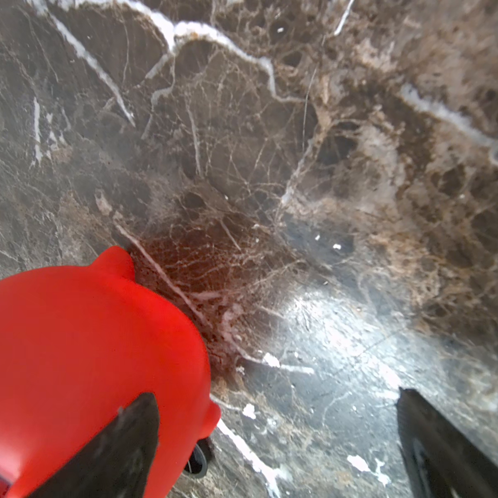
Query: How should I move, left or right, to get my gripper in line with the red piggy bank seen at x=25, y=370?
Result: The answer is left.
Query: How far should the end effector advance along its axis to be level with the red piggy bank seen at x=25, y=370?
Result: 0.7 cm from the fingertips.
